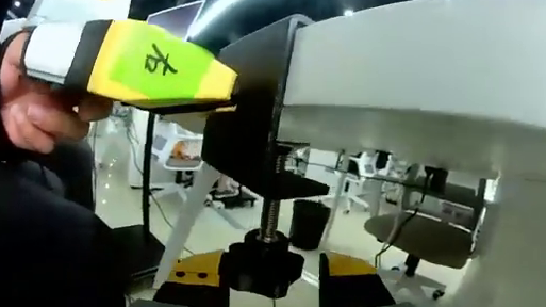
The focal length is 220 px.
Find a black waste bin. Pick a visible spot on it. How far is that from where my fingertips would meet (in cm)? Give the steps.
Where the fingertips would meet: pixel (296, 234), depth: about 12.8 cm
Black waste bin: pixel (311, 213), depth: about 139.4 cm
Ahead = object depth - fingertip depth = 139.4 - 12.8 = 126.6 cm
Right of the fingertips: about 20.6 cm
Down from the fingertips: about 40.2 cm
Distance = sqrt(ahead^2 + right^2 + down^2) = sqrt(126.6^2 + 20.6^2 + 40.2^2) = 134.4 cm
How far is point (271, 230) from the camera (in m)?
0.092
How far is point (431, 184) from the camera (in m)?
0.482
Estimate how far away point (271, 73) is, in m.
0.061
